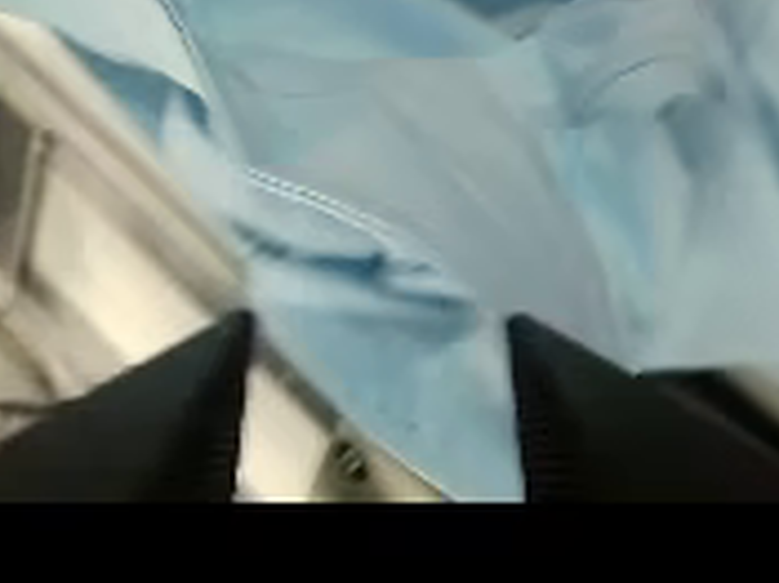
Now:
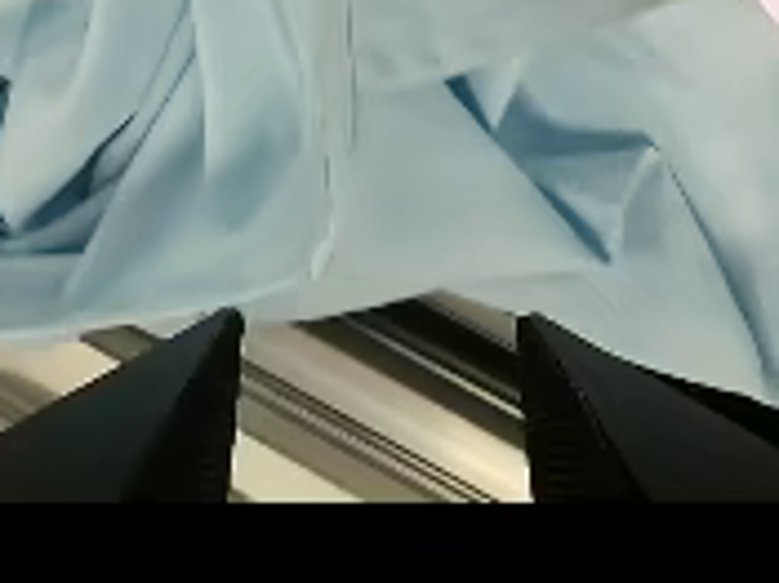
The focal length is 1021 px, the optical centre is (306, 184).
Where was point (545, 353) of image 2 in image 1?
on the gripper
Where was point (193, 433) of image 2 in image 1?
on the gripper
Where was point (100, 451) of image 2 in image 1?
on the gripper
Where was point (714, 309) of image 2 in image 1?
out of view
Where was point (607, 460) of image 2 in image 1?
on the gripper
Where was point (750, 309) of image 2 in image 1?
out of view
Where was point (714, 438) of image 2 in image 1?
on the gripper
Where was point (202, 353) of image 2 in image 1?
on the gripper
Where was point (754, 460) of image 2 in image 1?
on the gripper
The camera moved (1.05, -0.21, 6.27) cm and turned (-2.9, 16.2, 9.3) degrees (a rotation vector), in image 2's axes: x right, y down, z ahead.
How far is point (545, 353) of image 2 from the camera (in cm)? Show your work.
Same point in image 1: it moves with the camera, so can't triangulate
Depth ~ 14.8 cm
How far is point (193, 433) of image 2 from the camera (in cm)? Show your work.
Same point in image 1: it moves with the camera, so can't triangulate
Depth ~ 14.0 cm
